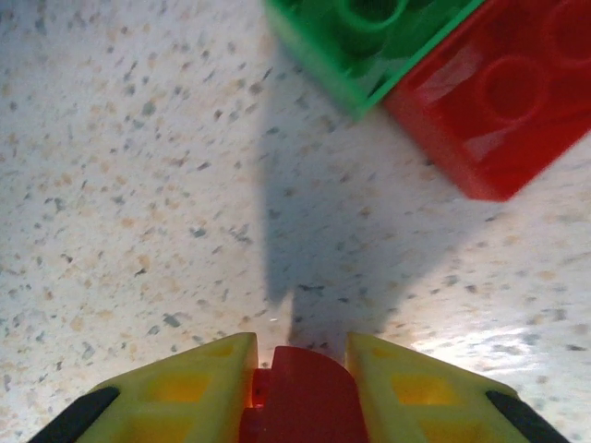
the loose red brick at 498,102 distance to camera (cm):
7
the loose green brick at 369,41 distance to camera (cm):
7
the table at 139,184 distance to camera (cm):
10
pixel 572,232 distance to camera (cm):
9
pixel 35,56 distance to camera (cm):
10
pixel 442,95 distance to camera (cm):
7
